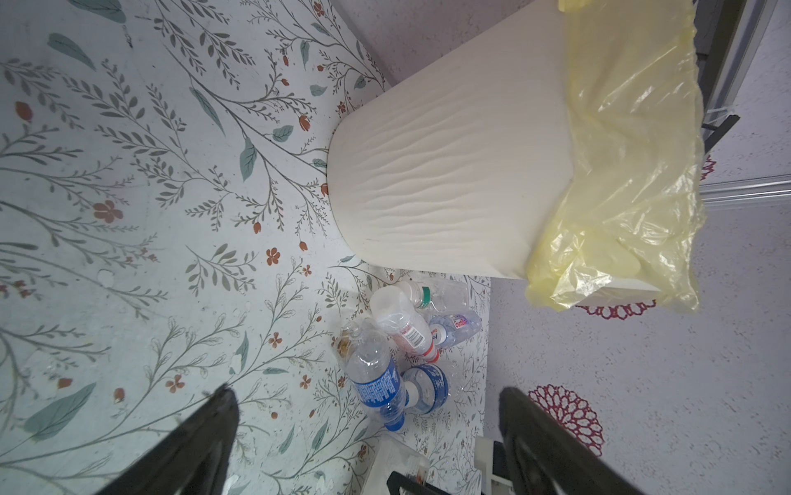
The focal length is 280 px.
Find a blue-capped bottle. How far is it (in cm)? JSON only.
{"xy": [361, 346], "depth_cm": 31.6}
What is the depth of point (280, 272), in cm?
29.1
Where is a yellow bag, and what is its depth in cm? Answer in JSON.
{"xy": [619, 232], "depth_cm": 17.8}
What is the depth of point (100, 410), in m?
0.183
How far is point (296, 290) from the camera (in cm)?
30.4
